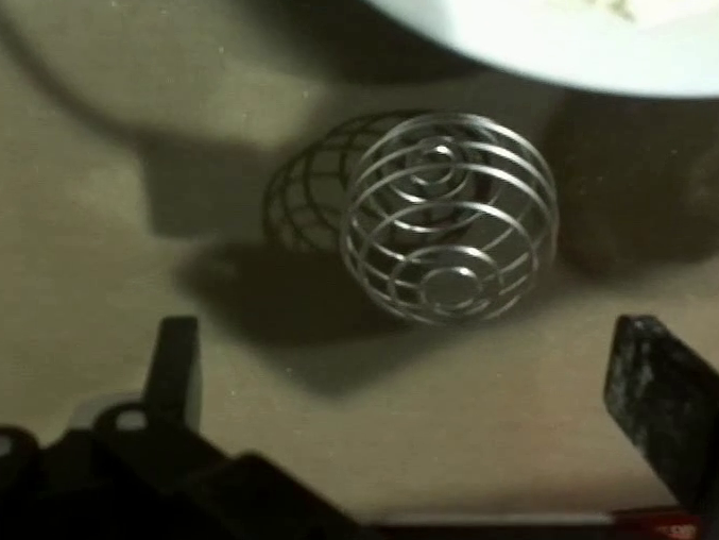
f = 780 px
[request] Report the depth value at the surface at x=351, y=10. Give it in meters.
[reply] That's 0.192 meters.
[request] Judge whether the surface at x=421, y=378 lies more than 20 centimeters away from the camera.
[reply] yes
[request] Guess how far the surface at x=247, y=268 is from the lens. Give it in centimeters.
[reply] Estimated at 24.3 centimeters.
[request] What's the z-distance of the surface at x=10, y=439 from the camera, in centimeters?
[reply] Roughly 10.4 centimeters.
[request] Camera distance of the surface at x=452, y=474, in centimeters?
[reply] The depth is 30.5 centimeters.
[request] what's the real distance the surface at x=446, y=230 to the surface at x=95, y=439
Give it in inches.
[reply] Looks like 5.5 inches.
